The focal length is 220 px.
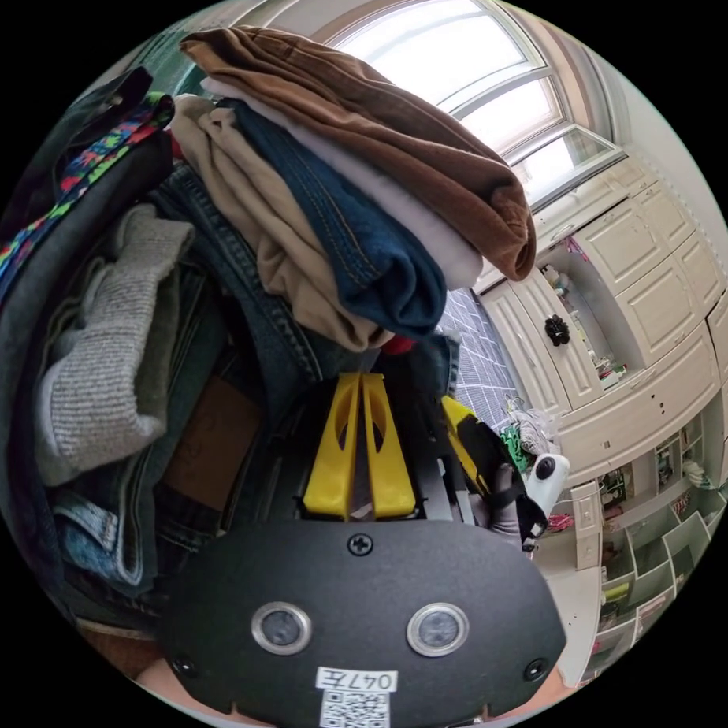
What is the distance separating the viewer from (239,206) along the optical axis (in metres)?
0.153

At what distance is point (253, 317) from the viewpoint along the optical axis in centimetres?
18.9

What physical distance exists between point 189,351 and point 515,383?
2.370 m

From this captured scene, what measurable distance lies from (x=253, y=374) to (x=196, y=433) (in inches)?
4.02

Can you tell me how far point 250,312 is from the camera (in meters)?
0.188

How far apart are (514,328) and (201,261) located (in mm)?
2455

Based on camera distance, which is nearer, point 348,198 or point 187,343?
point 348,198

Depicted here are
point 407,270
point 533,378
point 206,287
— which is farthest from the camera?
point 533,378

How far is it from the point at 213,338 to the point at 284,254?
0.428ft

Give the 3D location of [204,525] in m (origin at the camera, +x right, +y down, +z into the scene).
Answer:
(-0.157, 0.155, 0.146)

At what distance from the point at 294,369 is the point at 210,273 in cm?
15.2

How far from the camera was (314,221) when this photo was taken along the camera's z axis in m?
0.136

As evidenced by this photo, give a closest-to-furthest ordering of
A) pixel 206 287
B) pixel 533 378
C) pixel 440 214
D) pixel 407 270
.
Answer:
pixel 407 270, pixel 440 214, pixel 206 287, pixel 533 378

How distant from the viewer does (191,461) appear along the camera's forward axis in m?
0.168

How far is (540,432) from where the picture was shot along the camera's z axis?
144.0 cm

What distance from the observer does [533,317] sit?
179.8cm

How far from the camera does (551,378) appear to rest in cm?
162.5

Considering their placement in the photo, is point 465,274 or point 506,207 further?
point 465,274

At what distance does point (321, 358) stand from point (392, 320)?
11.0cm

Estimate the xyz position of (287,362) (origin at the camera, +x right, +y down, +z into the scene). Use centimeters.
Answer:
(-7.7, -0.2, 21.7)

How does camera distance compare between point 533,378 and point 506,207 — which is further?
point 533,378

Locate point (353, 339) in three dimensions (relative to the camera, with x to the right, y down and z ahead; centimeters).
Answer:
(-0.8, -1.8, 15.8)

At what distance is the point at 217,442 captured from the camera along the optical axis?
19.9 cm
